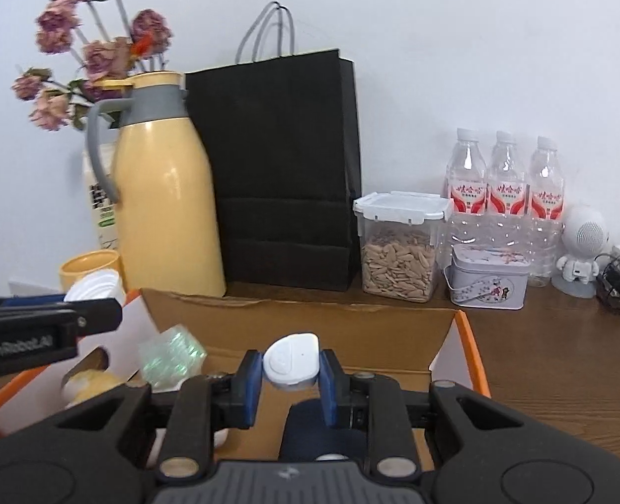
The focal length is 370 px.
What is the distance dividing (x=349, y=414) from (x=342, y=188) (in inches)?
15.78

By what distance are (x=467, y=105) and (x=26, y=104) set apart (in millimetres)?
1060

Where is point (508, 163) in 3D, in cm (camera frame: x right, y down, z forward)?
(29.1, -13.2, 47.5)

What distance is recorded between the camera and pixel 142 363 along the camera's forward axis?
0.907ft

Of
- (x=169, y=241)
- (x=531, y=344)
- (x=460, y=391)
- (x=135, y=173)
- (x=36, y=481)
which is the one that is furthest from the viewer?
(x=169, y=241)

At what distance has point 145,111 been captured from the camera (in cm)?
39.2

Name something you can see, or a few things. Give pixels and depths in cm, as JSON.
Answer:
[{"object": "dark blue pouch", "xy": [313, 434], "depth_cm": 22.4}, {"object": "shiny green packet", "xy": [172, 356], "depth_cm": 28.2}, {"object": "box", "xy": [304, 311], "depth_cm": 33.2}, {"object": "small white cap", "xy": [291, 360], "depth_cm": 13.6}, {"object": "plush toy", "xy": [89, 382], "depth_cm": 22.1}]

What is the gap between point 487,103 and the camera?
1.576 ft

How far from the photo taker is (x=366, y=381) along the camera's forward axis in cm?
9.8

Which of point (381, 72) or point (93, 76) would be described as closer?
point (93, 76)

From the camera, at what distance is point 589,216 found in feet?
1.42

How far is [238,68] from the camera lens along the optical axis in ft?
1.56

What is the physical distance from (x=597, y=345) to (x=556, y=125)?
0.33m

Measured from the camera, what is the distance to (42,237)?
2.844 ft

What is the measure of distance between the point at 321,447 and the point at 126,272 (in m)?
0.36

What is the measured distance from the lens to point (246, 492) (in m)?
0.05

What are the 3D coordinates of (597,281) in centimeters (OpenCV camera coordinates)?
(46.4, 4.0, 46.1)
